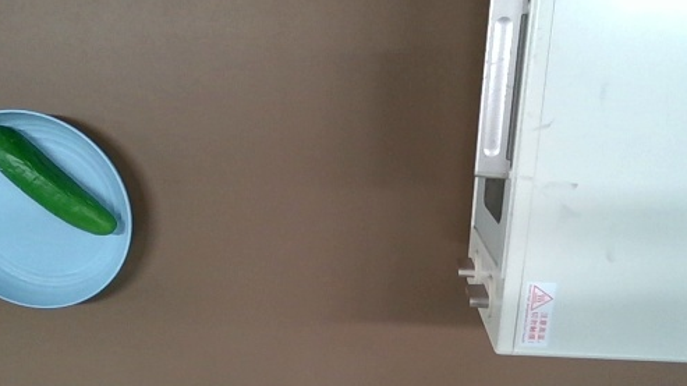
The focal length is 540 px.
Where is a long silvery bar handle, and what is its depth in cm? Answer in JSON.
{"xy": [507, 20], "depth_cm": 38.2}
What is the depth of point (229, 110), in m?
0.584
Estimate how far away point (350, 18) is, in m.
0.559
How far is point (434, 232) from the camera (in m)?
0.621
